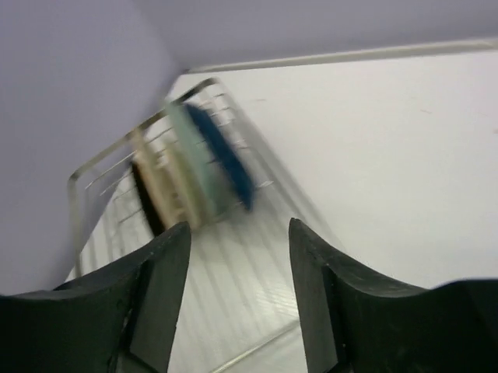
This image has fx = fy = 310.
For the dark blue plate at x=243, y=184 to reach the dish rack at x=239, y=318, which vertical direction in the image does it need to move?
Down.
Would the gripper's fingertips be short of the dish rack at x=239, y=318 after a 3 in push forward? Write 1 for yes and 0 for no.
0
